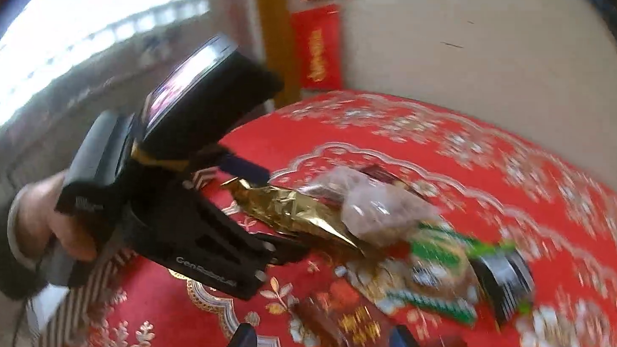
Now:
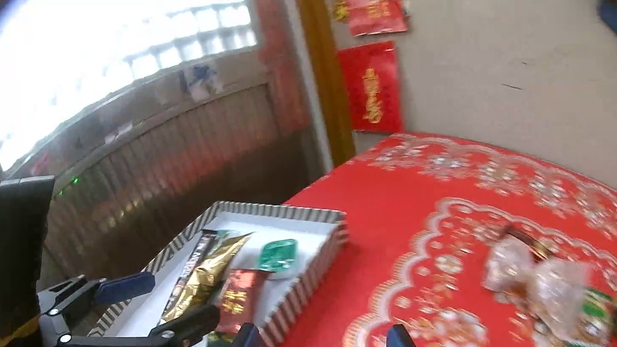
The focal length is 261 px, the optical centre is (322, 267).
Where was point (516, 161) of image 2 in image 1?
[446, 118]
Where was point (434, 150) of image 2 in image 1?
[355, 104]
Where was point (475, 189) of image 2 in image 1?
[368, 135]
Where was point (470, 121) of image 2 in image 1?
[407, 79]
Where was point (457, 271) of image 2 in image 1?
hidden
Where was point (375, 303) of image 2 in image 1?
hidden
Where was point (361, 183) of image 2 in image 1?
[262, 132]
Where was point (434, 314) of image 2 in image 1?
hidden
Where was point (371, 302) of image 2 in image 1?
hidden
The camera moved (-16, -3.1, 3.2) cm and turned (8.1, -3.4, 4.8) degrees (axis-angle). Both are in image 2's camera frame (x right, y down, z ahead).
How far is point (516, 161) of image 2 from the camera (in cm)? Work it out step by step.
Same point in image 1: (446, 118)
Lens distortion: too large to triangulate
Estimated depth ≈ 39.7 cm
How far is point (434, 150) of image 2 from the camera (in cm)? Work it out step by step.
Same point in image 1: (355, 104)
Lens distortion: too large to triangulate
Estimated depth ≈ 47.1 cm
